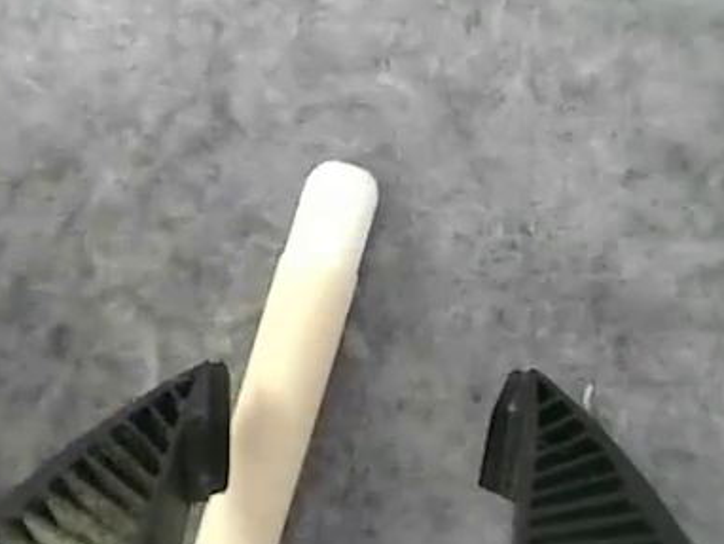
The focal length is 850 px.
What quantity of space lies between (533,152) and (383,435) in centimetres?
4.9

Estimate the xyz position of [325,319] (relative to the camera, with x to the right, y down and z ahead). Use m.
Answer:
(-0.006, 0.007, 0.130)

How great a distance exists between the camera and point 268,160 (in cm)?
13.8

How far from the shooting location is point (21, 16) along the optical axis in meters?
0.145

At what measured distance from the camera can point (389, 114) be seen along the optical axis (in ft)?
0.447

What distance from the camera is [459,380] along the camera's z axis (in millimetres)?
132

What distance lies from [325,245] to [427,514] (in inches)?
1.72

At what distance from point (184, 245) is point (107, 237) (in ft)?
0.045

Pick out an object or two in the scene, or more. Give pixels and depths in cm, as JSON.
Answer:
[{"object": "white pen", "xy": [287, 347], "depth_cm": 12.9}]

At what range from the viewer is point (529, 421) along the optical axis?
0.118 metres

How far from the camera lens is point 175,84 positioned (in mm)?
141

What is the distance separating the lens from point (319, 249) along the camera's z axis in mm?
130

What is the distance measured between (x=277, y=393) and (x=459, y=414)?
0.092ft

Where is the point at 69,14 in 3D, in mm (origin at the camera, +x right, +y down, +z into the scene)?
(-51, -45, 144)

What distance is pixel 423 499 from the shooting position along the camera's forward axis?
0.132 meters
